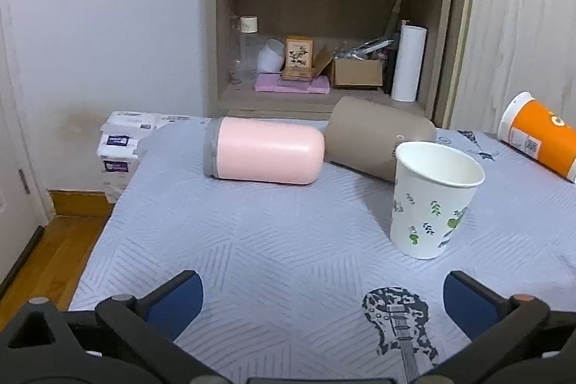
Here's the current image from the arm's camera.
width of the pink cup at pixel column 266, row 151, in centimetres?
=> Something like 6.1 centimetres.
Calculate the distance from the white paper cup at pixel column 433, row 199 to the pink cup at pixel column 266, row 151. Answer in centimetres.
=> About 16.5 centimetres apart.
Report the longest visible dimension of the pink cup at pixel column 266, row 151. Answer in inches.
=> Roughly 4.6 inches at its longest.
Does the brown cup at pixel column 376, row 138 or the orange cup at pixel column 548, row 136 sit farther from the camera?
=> I think the orange cup.
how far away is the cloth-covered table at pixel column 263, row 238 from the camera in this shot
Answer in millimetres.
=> It's roughly 315 millimetres from the lens.
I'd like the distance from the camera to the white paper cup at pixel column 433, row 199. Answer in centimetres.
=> The white paper cup at pixel column 433, row 199 sits about 27.4 centimetres away.
